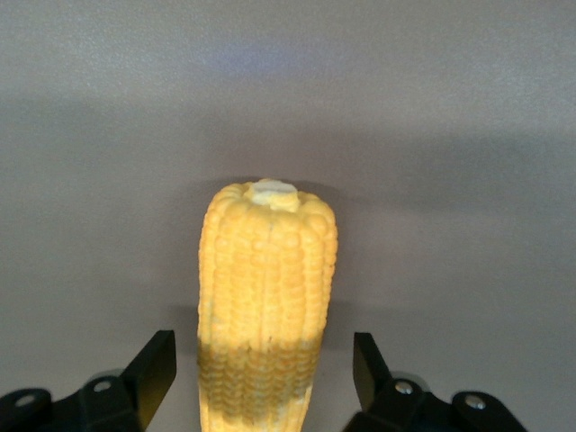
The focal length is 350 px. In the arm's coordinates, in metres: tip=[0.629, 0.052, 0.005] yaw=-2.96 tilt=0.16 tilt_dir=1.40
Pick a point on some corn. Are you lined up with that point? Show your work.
Corn: at (268, 243)
Where the gripper would land: (267, 344)
Gap right in the image: about 0.006 m
Gap up in the image: about 0.063 m
Image right, in the arm's axes = (cos(yaw), sin(yaw)) = (cos(-2.96), sin(-2.96)) = (-0.984, -0.181)
Image up, in the arm's axes = (-sin(yaw), cos(yaw)) = (0.181, -0.984)
Move = gap right * image right + gap up * image up = 0.006 * (-0.984, -0.181) + 0.063 * (0.181, -0.984) = (0.005, -0.063) m
Target = tip + move = (0.629, 0.052) + (0.005, -0.063) = (0.634, -0.011) m
Length of the move = sqrt(0.005^2 + (-0.063)^2) = 0.063 m
Lined up (within 0.02 m)? 0.063 >= 0.02, so no
